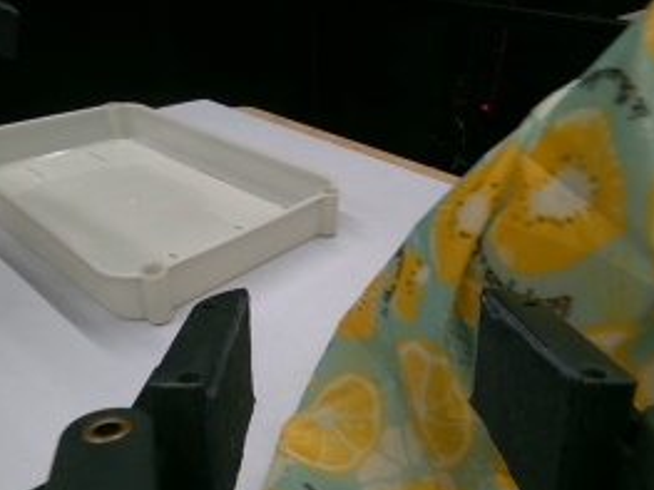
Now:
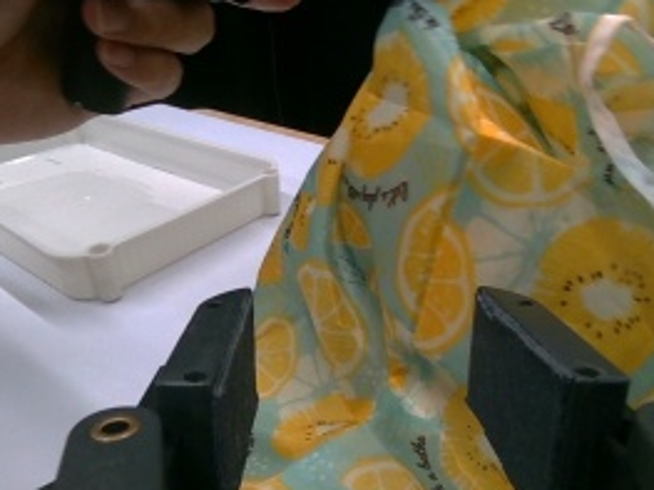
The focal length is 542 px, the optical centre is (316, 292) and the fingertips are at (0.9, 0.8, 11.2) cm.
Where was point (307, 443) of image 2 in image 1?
out of view
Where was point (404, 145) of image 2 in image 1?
[577, 253]
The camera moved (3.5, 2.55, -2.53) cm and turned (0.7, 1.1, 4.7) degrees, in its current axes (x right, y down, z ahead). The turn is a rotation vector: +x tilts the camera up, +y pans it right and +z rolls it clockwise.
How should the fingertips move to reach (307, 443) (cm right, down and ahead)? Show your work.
Match in image 1: out of view, so can't triangulate
Depth ≈ 19.4 cm
Right of the camera = (x - centre x) × depth / focal length = (307 - 316) × 19.4 / 542 = -0.3 cm
Down from the camera = (y - centre y) × depth / focal length = (443 - 292) × 19.4 / 542 = 5.4 cm
Offset = (right, down, depth) - fingertips = (-0.3, 5.4, 19.4) - (0.9, 0.8, 11.2) = (-1.2, 4.6, 8.2) cm
Between the fingers? no
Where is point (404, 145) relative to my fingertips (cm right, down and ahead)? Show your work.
Match in image 1: (577, 253)
Lens distortion: small
Corrected for the turn = (577, 253) rotated by (-0.7, -1.1, -4.7) degrees = (560, 239)
Shift in x = 560 - 404 = 156 px
Pixels from centre = 560 - 316 = 244 px
Depth = (focal length × move right - pixels from centre × move ahead) / shift = (542 × 3.5 - 244 × (-2.53)) / 156 = (1897 - (-617.32)) / 156 = 2514.32 / 156 = 16.1 cm
Right of the camera = (x - centre x) × depth / focal length = (404 - 316) × 16.1 / 542 = 2.6 cm
Down from the camera = (y - centre y) × depth / focal length = (145 - 292) × 16.1 / 542 = -4.4 cm
Offset = (right, down, depth) - fingertips = (2.6, -4.4, 16.1) - (0.9, 0.8, 11.2) = (1.7, -5.2, 4.9) cm
Between the fingers? no
